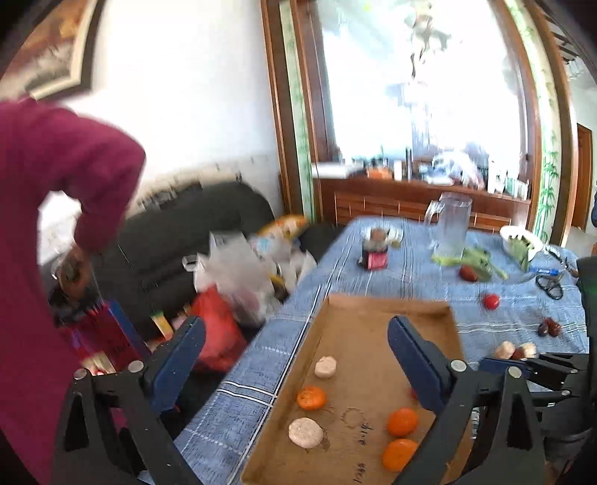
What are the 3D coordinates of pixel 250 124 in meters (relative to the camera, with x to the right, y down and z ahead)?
(-0.320, -0.873, 1.390)

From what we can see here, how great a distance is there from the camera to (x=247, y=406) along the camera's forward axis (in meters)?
0.215

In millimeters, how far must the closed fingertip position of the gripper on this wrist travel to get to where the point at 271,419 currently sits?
144

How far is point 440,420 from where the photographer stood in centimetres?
4.1

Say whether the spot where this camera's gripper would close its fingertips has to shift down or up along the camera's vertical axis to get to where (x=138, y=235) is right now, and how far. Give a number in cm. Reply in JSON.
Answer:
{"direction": "up", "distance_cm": 9.8}

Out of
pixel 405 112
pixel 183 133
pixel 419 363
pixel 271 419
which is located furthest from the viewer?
pixel 183 133

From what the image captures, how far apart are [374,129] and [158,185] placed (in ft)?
4.011

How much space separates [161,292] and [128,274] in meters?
0.157

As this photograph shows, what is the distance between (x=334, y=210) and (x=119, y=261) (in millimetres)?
1118

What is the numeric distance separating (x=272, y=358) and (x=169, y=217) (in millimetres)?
864

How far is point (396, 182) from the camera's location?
959 millimetres

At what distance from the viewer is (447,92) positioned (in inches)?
29.31

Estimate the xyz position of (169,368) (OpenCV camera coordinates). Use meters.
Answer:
(-0.047, 0.043, 0.067)

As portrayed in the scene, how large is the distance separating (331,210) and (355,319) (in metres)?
1.032

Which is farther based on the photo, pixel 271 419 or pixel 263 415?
pixel 263 415

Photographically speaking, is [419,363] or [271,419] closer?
[419,363]

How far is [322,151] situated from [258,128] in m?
0.550

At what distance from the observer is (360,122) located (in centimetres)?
116.8

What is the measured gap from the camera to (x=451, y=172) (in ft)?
2.915

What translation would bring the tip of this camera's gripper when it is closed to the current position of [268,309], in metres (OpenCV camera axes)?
(-0.098, 0.167, 0.643)

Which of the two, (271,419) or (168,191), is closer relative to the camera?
(271,419)

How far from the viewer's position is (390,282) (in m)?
0.406

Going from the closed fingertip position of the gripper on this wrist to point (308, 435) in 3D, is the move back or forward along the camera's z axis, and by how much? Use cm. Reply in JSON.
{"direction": "forward", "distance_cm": 3.5}

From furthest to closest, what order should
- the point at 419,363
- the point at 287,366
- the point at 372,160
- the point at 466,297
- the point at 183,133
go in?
1. the point at 372,160
2. the point at 183,133
3. the point at 466,297
4. the point at 287,366
5. the point at 419,363

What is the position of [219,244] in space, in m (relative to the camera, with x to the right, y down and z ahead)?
(-0.284, -0.025, 0.801)

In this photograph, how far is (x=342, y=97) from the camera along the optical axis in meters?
1.159

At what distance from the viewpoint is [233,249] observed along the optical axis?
2.496 feet
